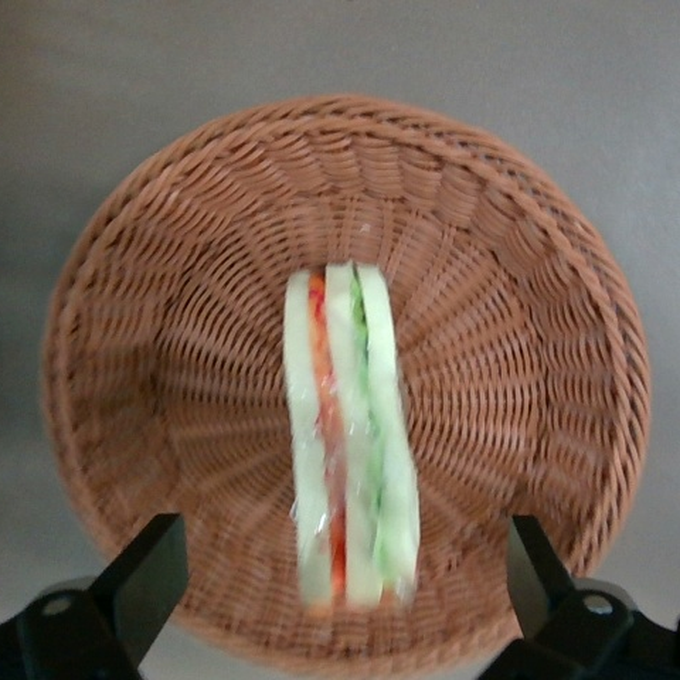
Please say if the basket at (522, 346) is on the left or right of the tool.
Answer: right
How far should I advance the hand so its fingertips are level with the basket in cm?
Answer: 13 cm
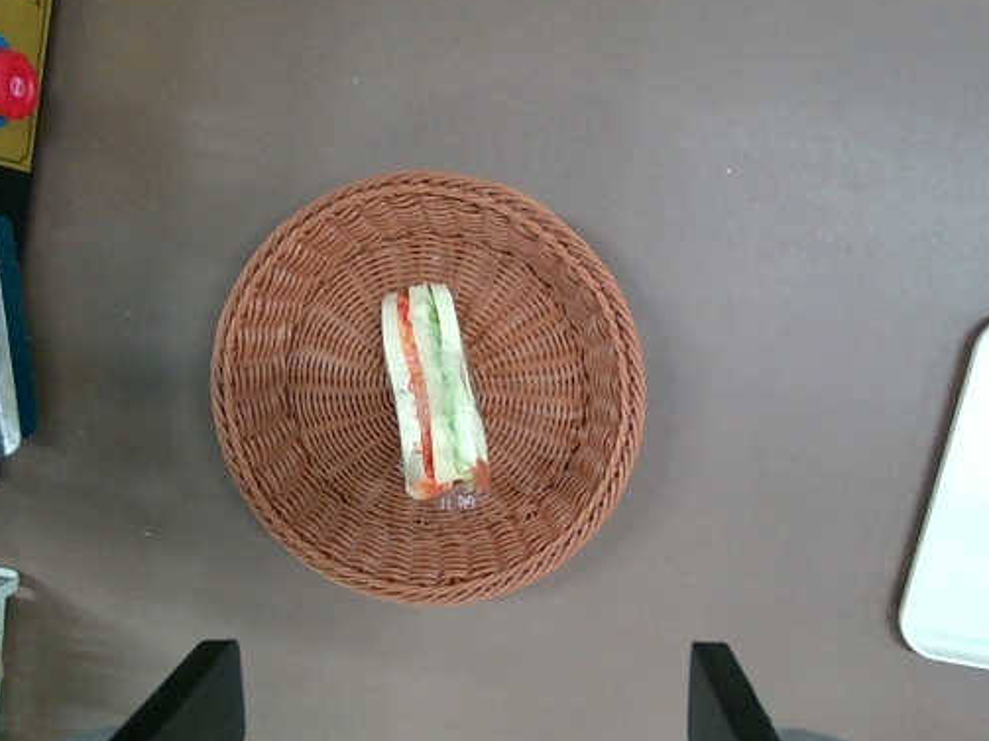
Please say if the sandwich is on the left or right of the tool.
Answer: left
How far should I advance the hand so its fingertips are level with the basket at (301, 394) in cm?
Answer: 40 cm
